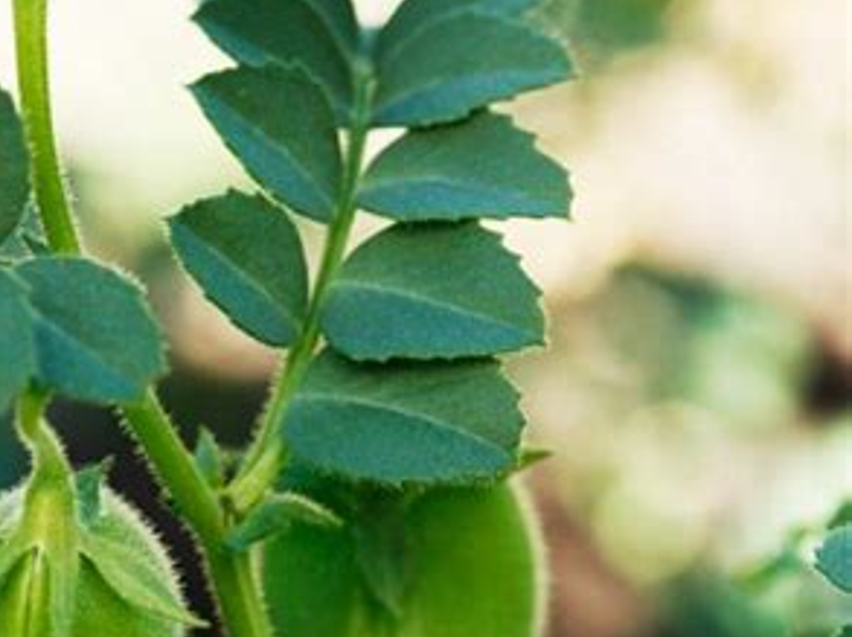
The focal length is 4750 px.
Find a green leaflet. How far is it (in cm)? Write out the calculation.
Position in the image: (405, 420)
Edges: (289, 417), (519, 426)
Size in the image = √((519 - 289)² + (426 - 417)²) = 230 px
Physical size ≈ 1.4 cm
Distance = focal length × physical size / size in the image = 4750 × 1.4 / 230 = 28.9 cm
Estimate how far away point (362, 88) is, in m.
0.30
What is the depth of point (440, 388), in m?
0.29
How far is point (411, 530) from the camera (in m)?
0.31
